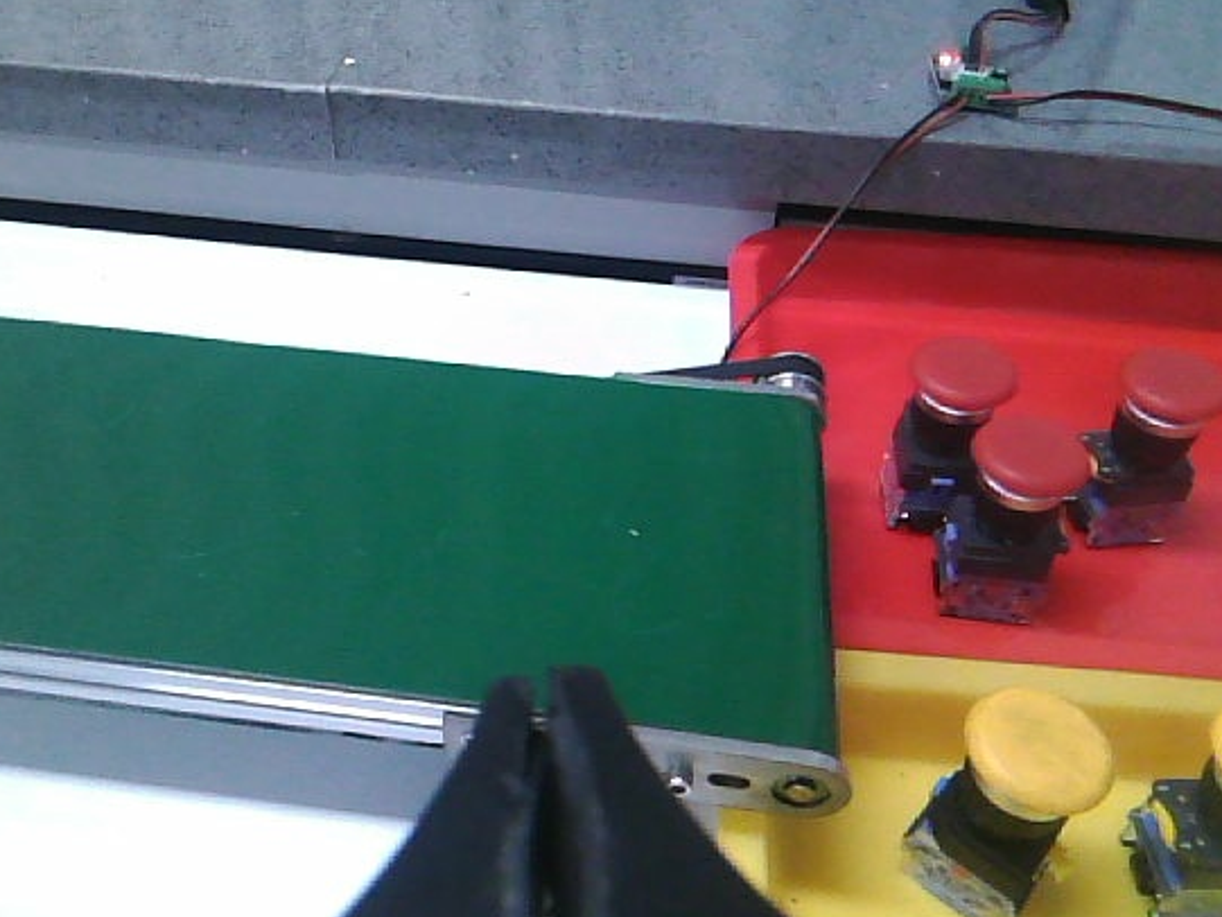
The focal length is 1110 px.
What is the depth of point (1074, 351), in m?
0.537
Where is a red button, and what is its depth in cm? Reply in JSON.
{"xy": [965, 376], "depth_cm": 41.0}
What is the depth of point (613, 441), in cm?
39.2
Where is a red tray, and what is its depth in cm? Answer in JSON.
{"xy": [1177, 608], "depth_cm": 42.5}
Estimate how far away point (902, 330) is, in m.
0.547
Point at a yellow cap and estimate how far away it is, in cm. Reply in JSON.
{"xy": [1042, 760], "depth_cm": 29.2}
